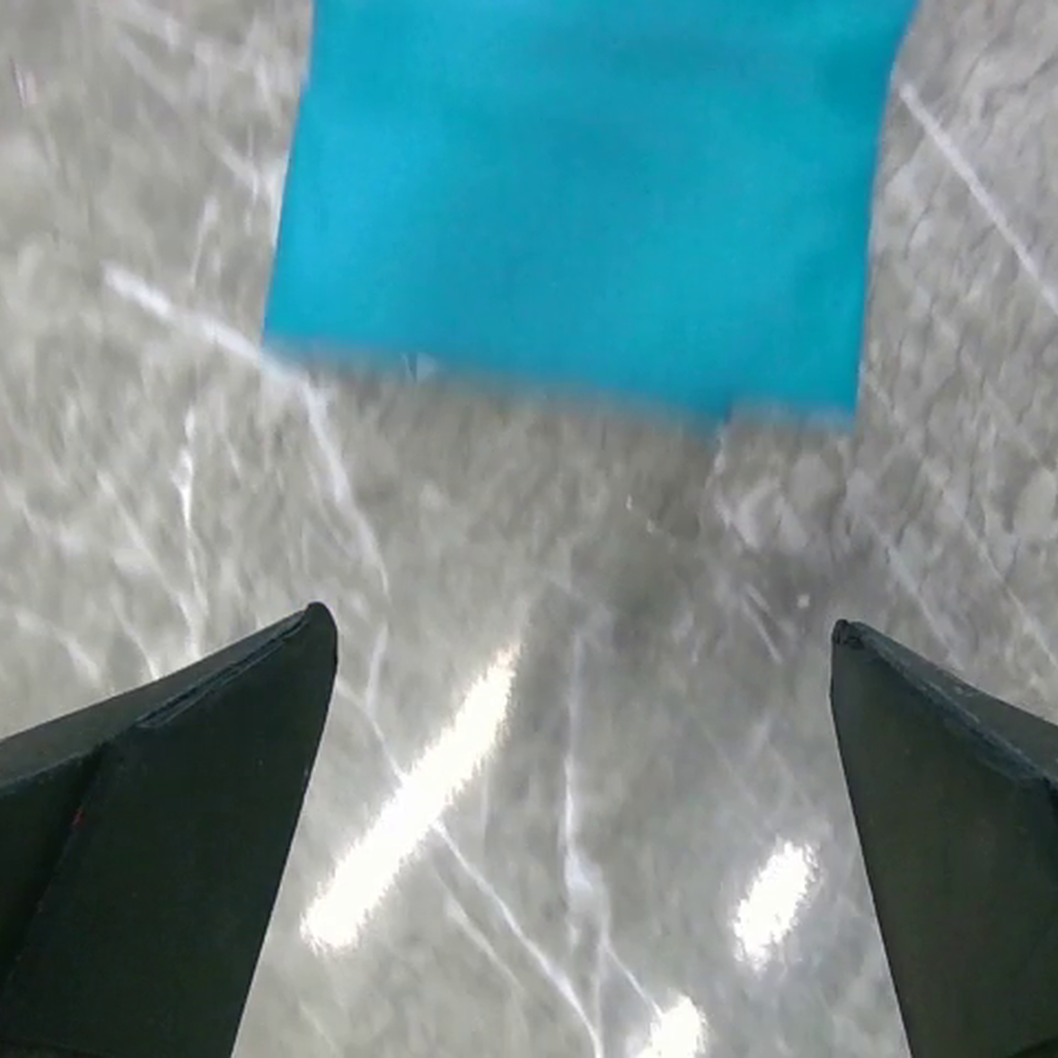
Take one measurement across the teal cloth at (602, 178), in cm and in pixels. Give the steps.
True span ~ 21.7 cm
Opposite edges: (295, 133), (868, 218)
Span in pixels = sqrt((868 - 295)**2 + (218 - 133)**2) = 579 px
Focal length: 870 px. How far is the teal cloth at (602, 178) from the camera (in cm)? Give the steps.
Depth = focal length * true span / span in pixels = 870 * 21.7 / 579 = 32.6 cm
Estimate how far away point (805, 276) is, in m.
0.314
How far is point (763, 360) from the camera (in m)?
0.311
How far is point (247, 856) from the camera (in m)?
0.115
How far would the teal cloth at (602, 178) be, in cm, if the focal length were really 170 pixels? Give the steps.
Depth = focal length * true span / span in pixels = 170 * 21.7 / 579 = 6.4 cm
